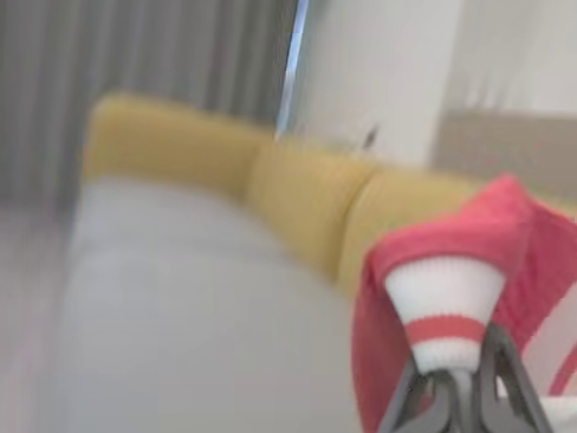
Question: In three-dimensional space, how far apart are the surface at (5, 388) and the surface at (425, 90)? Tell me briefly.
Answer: I'd say 144 cm.

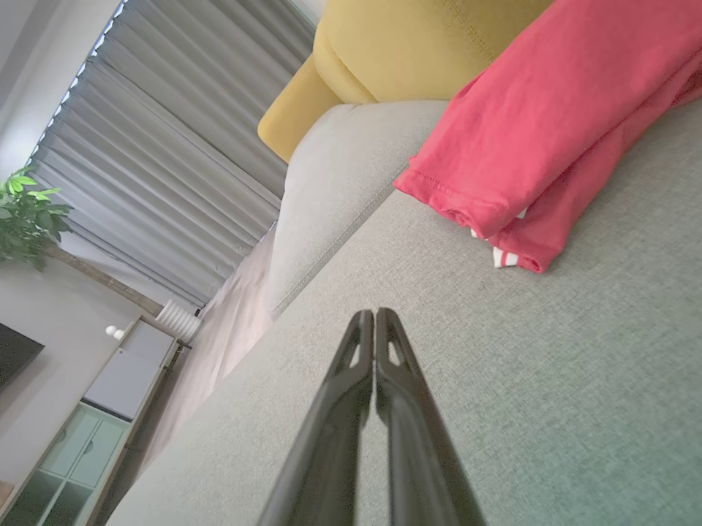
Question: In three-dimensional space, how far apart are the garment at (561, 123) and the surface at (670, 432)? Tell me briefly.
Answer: I'd say 15 cm.

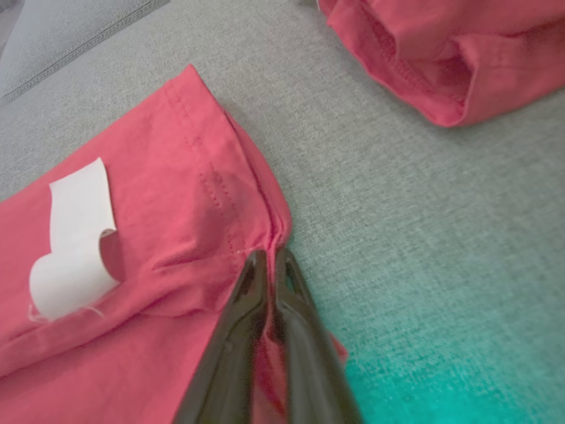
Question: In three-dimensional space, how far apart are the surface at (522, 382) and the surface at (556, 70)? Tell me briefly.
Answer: I'd say 10 cm.

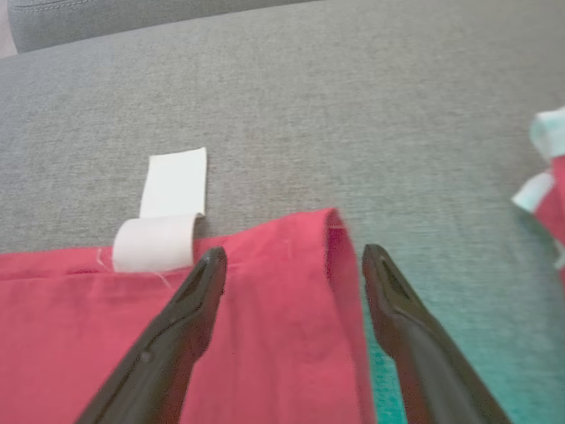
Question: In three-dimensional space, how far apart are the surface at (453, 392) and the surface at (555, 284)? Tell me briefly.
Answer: I'd say 7 cm.

